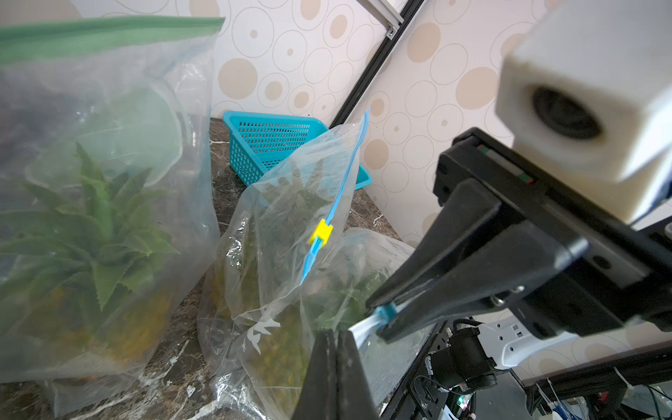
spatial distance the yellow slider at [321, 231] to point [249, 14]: 23.9 in.
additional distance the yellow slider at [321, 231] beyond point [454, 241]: 0.9 in.
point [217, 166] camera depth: 20.7 in.
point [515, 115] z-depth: 2.6 in.
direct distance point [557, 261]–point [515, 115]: 2.3 in.
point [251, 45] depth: 22.8 in.
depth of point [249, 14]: 20.9 in.
